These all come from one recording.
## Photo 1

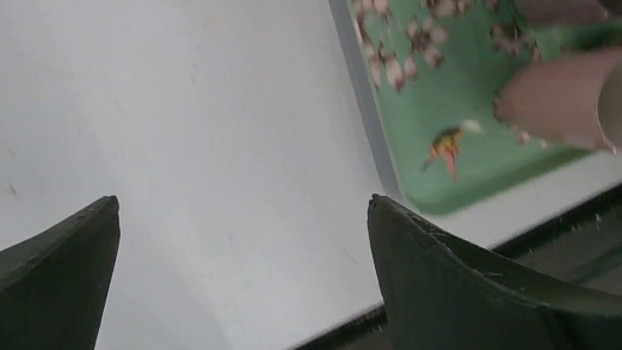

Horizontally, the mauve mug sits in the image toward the right.
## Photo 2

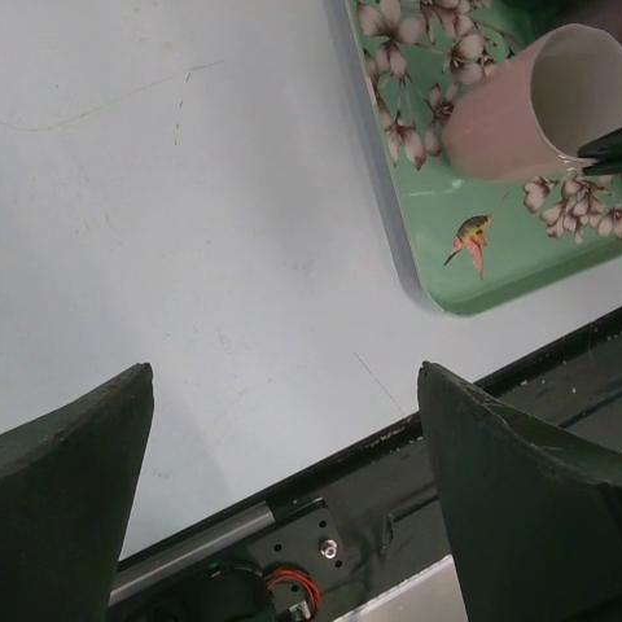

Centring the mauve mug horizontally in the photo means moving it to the left.
